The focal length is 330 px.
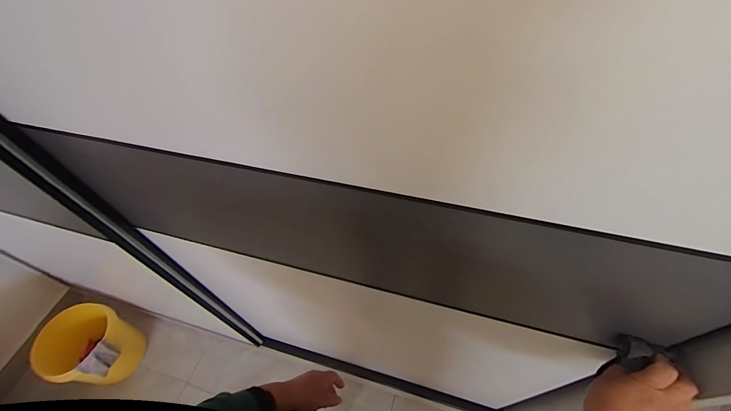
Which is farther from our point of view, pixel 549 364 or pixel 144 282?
pixel 144 282

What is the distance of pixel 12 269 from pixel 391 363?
1.282 metres

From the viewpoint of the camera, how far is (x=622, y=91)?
0.453 meters

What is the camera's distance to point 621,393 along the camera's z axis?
38.8cm

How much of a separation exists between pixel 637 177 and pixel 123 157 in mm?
865

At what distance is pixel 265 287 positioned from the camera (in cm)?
101.1

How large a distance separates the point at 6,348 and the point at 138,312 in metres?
0.402

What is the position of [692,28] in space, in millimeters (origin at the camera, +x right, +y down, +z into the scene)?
(383, -207, 387)

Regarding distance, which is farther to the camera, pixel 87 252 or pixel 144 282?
pixel 144 282

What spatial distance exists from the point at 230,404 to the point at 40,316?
1225mm

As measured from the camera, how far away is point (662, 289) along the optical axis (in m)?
0.403

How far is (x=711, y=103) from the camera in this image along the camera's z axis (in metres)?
0.392

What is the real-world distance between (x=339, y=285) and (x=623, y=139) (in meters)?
0.869

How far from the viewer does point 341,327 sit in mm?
1136

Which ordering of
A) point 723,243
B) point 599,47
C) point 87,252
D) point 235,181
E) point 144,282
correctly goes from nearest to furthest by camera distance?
point 723,243 < point 599,47 < point 235,181 < point 87,252 < point 144,282

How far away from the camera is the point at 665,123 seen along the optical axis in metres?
0.426

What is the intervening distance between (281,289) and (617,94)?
94.5 centimetres

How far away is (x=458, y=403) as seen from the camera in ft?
3.561

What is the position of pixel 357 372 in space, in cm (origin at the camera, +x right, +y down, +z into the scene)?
(-2.9, 59.3, 116.9)

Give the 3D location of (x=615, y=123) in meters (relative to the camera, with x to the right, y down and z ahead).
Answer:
(0.356, -0.117, 0.470)

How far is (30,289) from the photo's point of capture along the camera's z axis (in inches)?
44.80

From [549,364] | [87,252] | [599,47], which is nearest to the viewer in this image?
[599,47]
